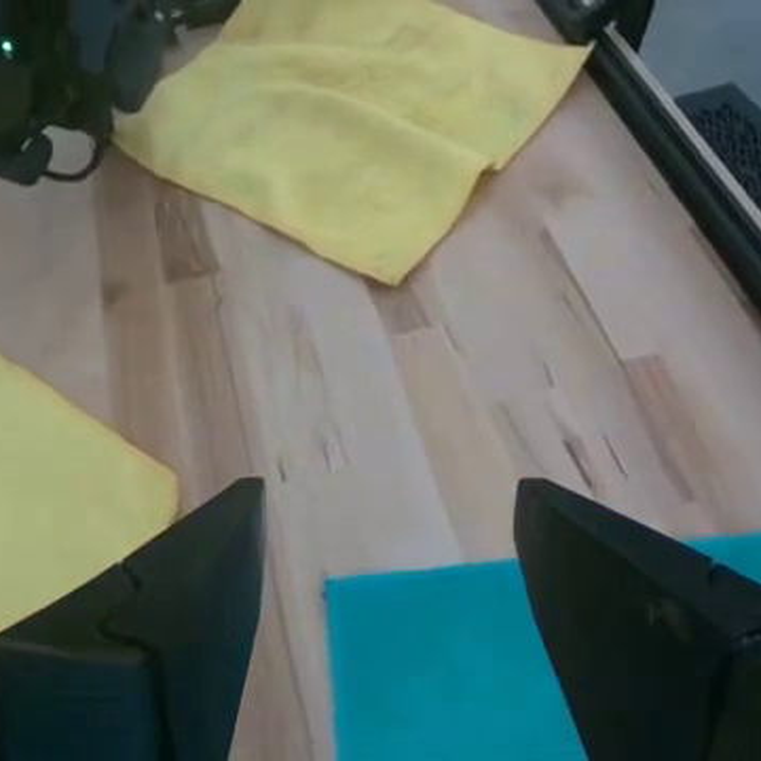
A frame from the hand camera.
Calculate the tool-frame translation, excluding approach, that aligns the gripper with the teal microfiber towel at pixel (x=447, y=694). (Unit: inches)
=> Right: 1.8 inches, down: 7.7 inches
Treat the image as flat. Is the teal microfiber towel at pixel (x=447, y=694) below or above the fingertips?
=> Below
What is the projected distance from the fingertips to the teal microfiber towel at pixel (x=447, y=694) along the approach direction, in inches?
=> ~6.2 inches
